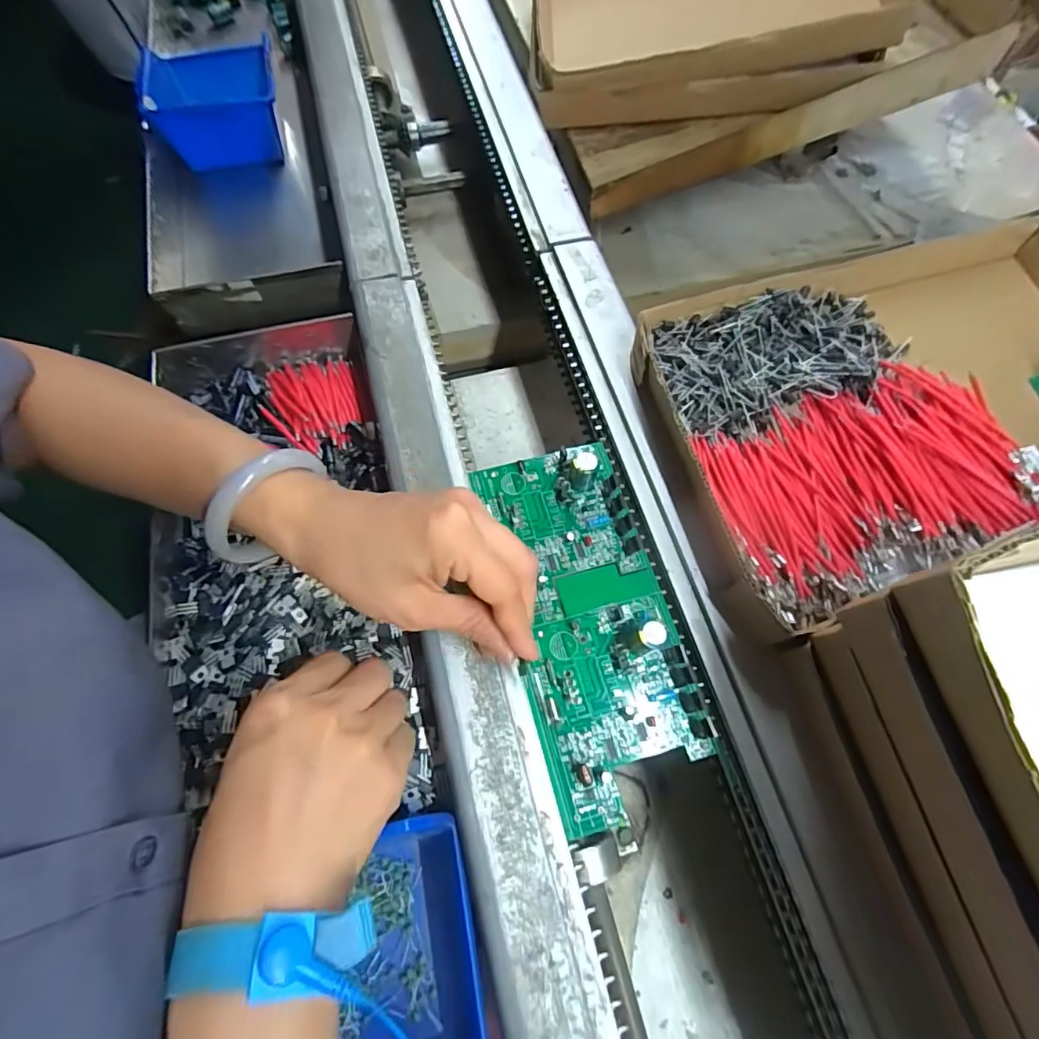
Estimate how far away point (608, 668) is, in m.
0.286
